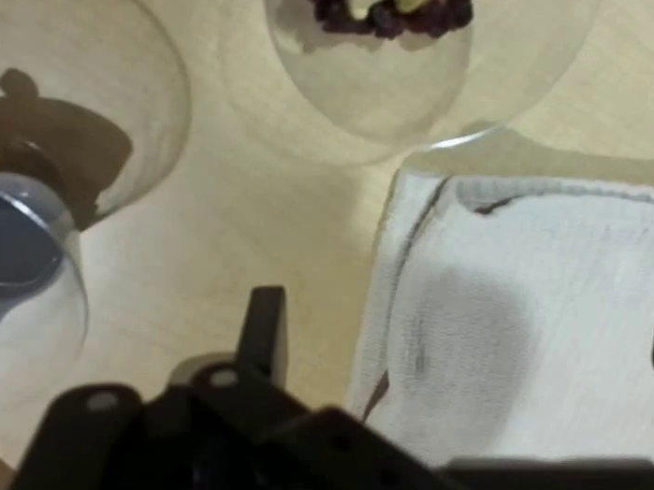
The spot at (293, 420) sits 10cm from the camera.
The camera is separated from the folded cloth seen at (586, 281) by 30cm.
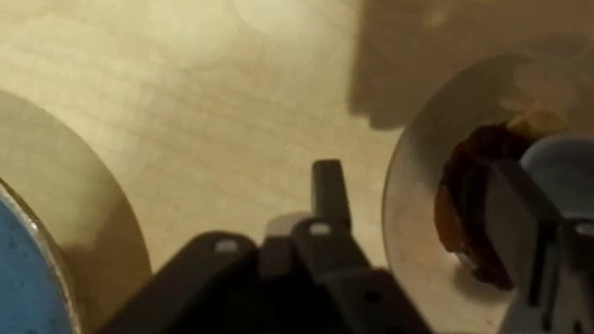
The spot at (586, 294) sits 10cm from the camera.
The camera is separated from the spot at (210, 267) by 11cm.
